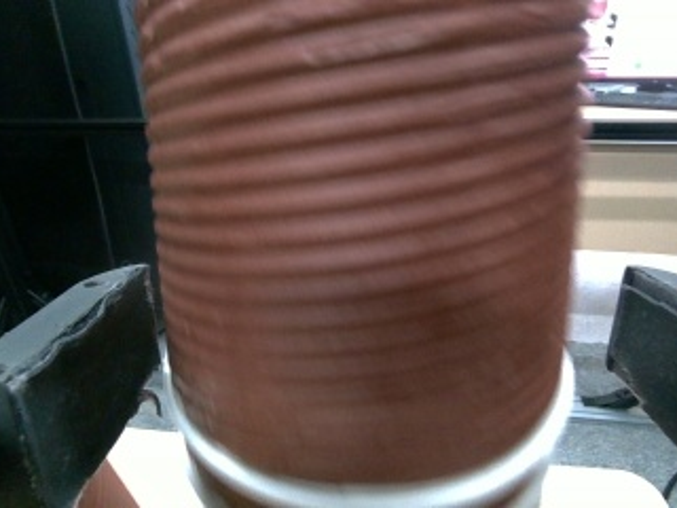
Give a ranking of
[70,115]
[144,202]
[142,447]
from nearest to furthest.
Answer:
[142,447], [70,115], [144,202]

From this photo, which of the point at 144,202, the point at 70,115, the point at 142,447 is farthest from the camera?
the point at 144,202

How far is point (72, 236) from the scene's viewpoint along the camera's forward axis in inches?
52.91

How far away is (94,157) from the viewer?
1.234 m

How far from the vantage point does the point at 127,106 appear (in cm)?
129.0

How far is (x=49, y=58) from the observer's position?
1125 mm

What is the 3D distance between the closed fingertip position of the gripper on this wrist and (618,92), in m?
1.800

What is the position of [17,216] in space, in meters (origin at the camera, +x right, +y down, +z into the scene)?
(-0.933, -0.108, 1.337)

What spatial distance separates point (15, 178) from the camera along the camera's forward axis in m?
1.278

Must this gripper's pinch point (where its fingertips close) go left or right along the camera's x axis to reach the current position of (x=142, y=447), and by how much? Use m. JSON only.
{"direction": "left", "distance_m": 0.196}

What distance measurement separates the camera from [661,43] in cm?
143.7

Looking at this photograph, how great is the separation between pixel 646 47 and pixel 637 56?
0.101 ft

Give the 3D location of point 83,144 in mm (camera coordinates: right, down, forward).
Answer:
(-670, -287, 1208)

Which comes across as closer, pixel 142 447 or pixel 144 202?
pixel 142 447

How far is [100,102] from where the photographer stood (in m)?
1.258

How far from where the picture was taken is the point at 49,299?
1427 mm

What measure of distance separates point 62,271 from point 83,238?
0.517 ft

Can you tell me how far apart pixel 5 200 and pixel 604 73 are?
1927 mm

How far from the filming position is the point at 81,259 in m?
1.376

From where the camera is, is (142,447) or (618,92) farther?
(618,92)

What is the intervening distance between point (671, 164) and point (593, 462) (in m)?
0.855

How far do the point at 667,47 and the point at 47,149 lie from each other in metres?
1.871

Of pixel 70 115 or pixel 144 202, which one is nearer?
pixel 70 115

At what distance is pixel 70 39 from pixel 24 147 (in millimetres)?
311

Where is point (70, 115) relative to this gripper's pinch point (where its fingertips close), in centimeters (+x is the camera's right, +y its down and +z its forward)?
(-70.1, -36.7, 107.4)

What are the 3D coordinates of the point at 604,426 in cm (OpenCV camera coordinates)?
(71.8, 46.6, 122.3)
